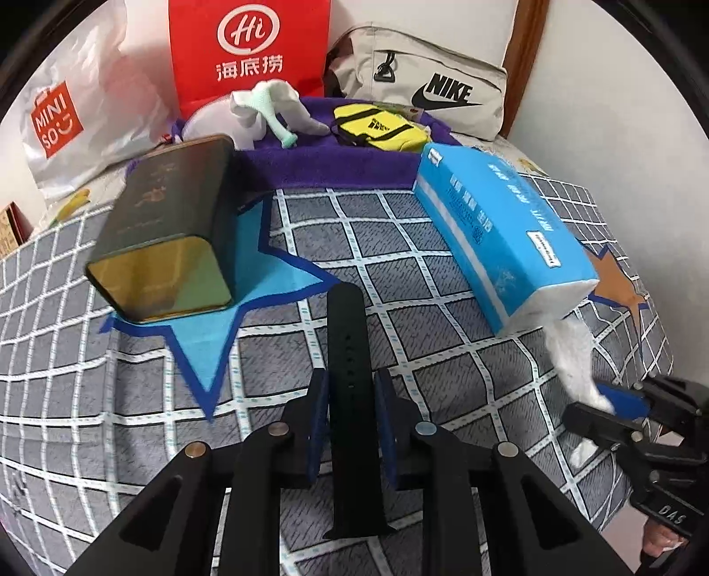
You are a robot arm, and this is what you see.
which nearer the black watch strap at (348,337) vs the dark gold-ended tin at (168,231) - the dark gold-ended tin
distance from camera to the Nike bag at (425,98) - 12.7 inches
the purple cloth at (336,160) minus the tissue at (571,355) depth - 3.9 inches
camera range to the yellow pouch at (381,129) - 9.4 inches
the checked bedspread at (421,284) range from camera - 7.0 inches
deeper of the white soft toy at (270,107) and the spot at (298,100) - the spot at (298,100)
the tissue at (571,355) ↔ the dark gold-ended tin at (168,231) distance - 7.9 inches
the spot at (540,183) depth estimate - 11.6 inches
